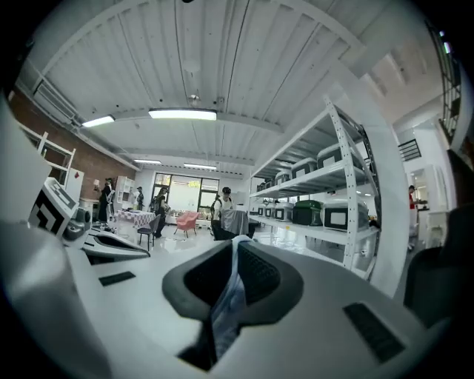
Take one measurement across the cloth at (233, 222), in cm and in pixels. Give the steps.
Real size ≈ 28.2 cm
Opposite edges: (221, 222), (247, 222)
Apparent size = 247 - 221 = 26 px
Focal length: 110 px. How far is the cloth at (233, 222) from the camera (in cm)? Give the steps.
Depth = focal length * real size / apparent size = 110 * 28.2 / 26 = 119.3 cm
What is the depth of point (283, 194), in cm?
164.1
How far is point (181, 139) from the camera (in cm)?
279.7
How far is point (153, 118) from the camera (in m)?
1.931
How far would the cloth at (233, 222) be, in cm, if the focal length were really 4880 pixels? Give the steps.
Depth = focal length * real size / apparent size = 4880 * 28.2 / 26 = 5292.9 cm
